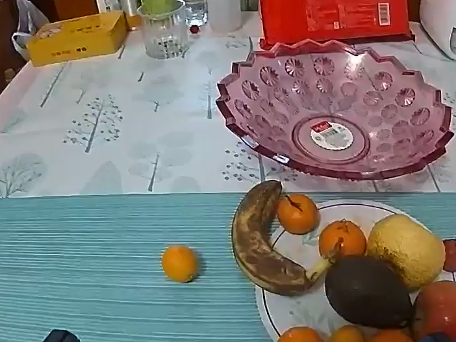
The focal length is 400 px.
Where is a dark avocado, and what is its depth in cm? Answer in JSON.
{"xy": [367, 292], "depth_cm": 30.4}
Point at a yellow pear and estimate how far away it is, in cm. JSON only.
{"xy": [399, 240], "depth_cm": 31.9}
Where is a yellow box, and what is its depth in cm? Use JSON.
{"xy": [96, 34], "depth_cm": 62.9}
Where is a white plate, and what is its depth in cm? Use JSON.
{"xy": [309, 310], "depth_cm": 34.9}
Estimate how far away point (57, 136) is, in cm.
51.4
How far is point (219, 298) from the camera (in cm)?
36.0
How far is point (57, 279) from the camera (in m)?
0.374
